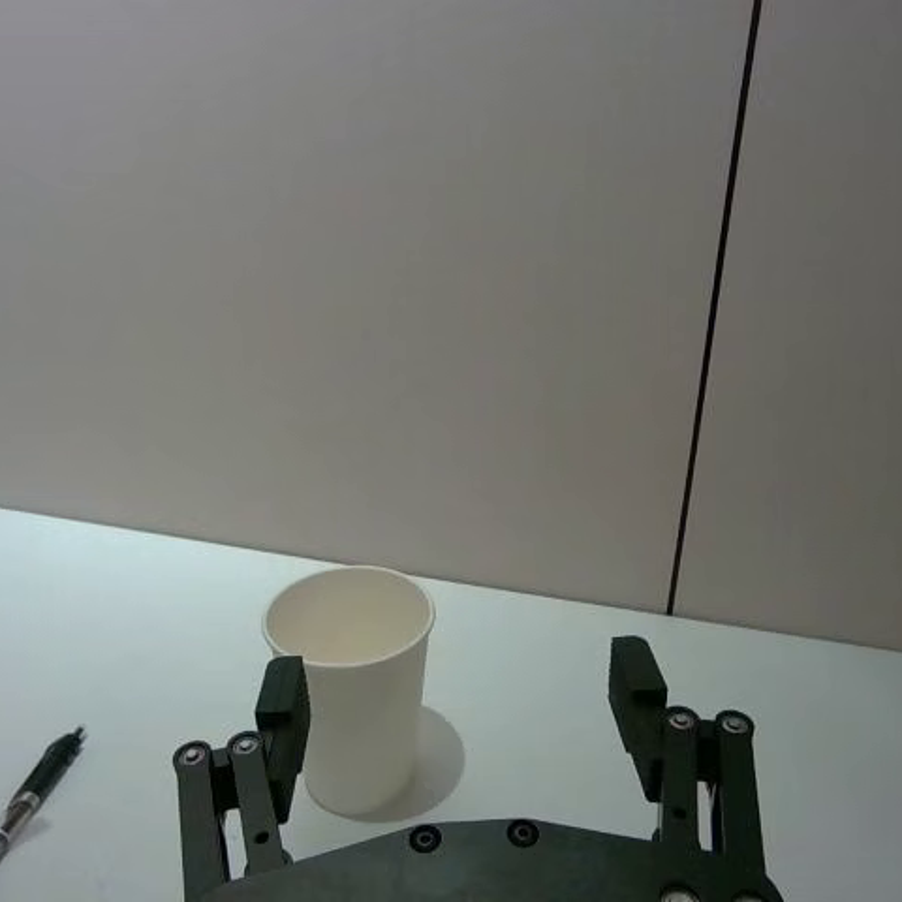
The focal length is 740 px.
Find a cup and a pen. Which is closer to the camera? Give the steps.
Cup: pixel (348, 686), depth ≈ 34.8 cm
Pen: pixel (23, 810), depth ≈ 40.0 cm
Depths: 34.8 < 40.0
Answer: cup
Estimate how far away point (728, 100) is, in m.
0.406
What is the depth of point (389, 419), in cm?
56.4
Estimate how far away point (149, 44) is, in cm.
49.4
